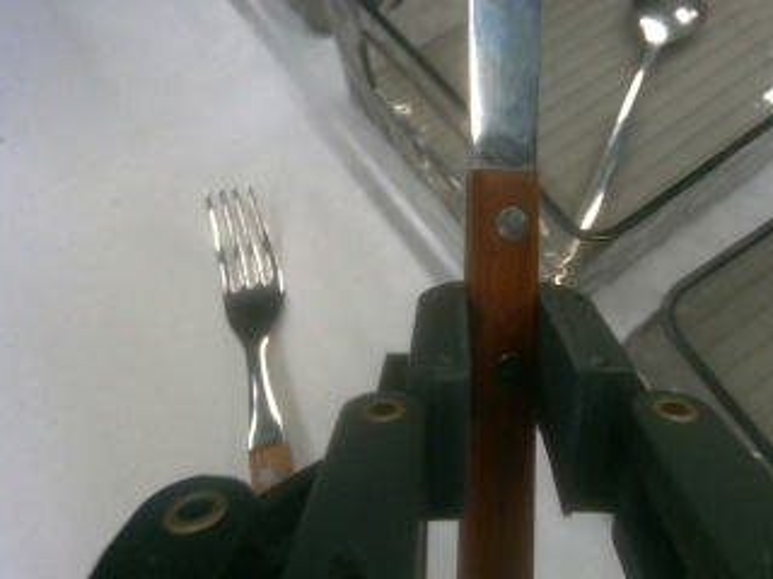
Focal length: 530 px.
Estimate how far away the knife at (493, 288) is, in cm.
8.3
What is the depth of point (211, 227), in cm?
22.6
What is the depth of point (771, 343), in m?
0.206
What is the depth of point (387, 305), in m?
0.213
